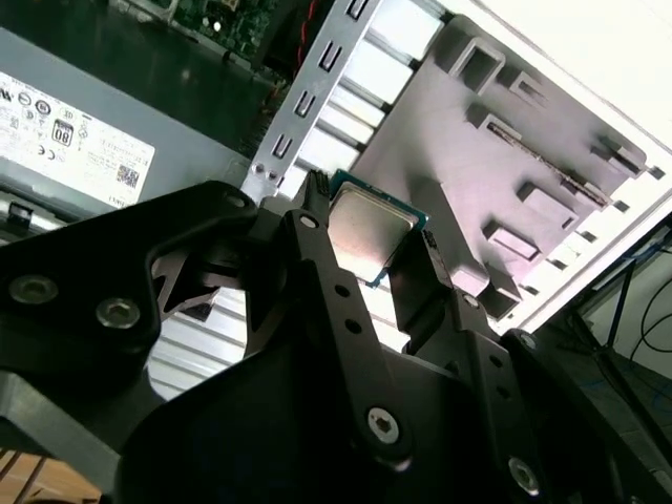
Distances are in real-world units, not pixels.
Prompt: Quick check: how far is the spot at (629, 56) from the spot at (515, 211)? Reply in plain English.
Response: Between the spot at (629, 56) and the spot at (515, 211), the distance is 5.8 in.

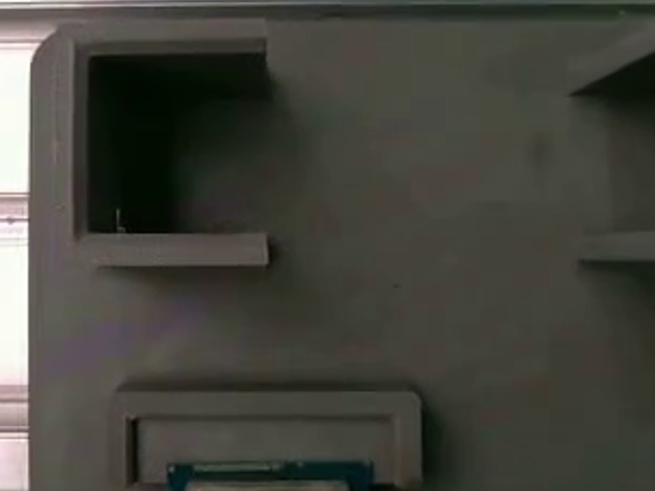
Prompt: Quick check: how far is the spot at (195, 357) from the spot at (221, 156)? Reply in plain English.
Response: Between the spot at (195, 357) and the spot at (221, 156), the distance is 1.6 in.

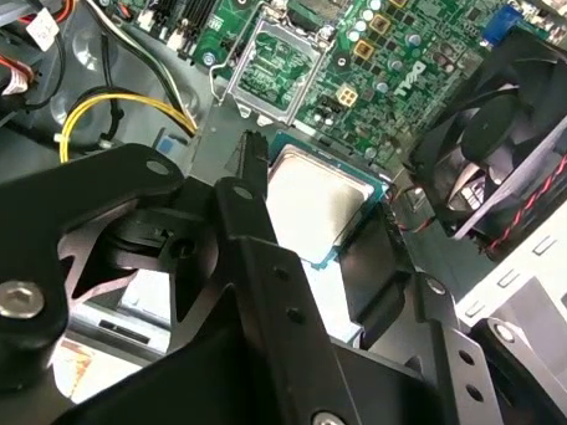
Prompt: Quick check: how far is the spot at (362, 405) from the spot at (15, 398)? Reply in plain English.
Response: Between the spot at (362, 405) and the spot at (15, 398), the distance is 2.0 in.

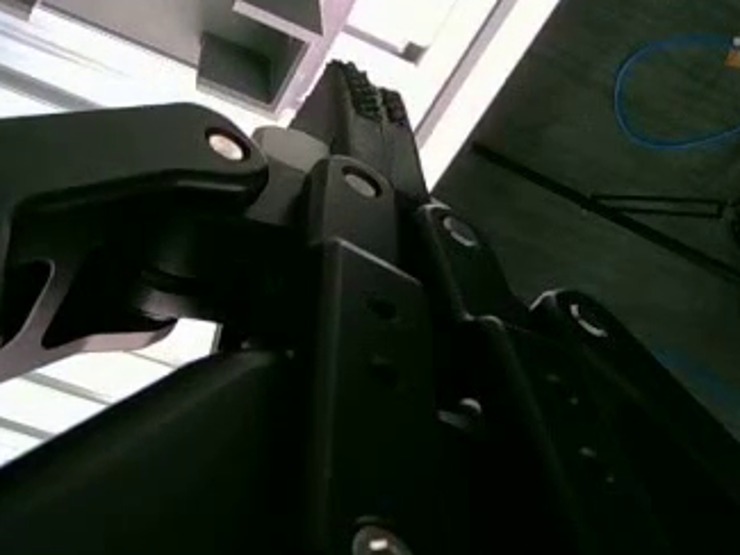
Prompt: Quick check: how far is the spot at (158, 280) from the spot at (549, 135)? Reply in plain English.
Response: Between the spot at (158, 280) and the spot at (549, 135), the distance is 53.1 in.

